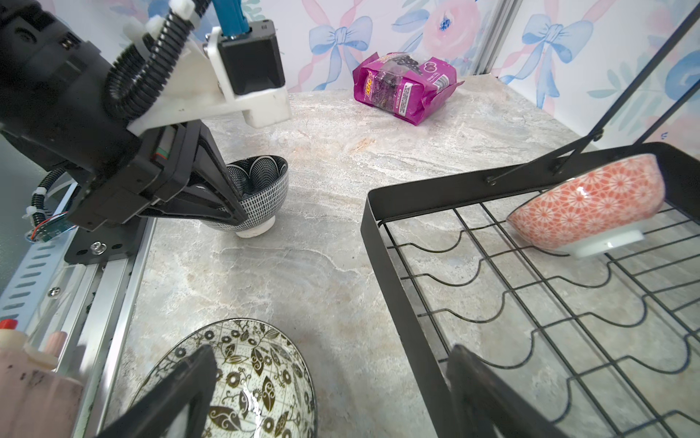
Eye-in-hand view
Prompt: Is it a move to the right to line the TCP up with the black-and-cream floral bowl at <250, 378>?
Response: No.

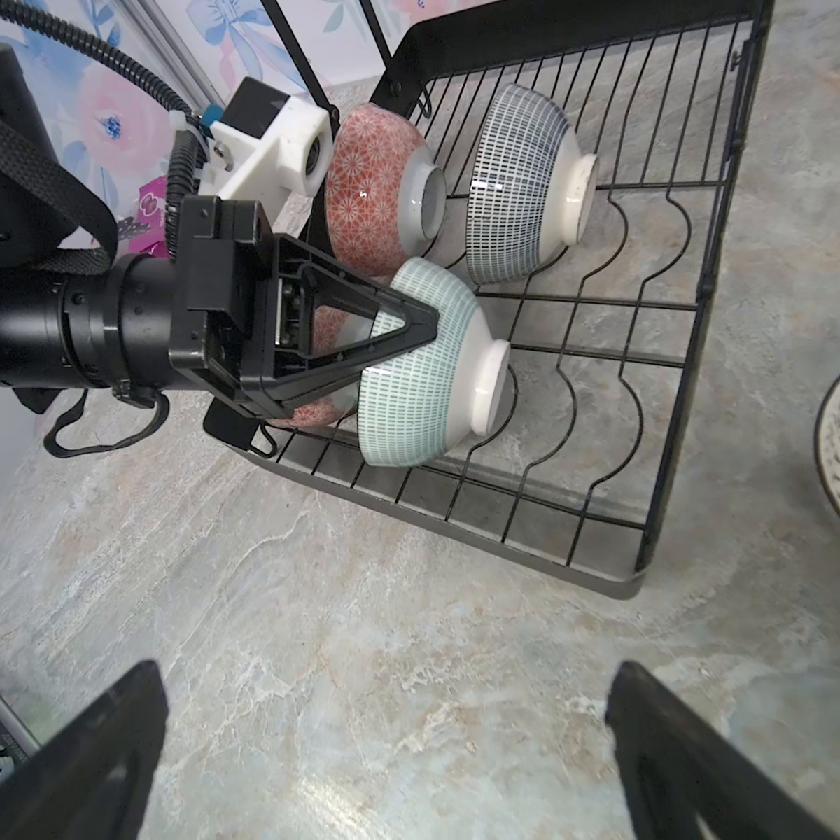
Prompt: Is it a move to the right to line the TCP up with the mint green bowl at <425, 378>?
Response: Yes.

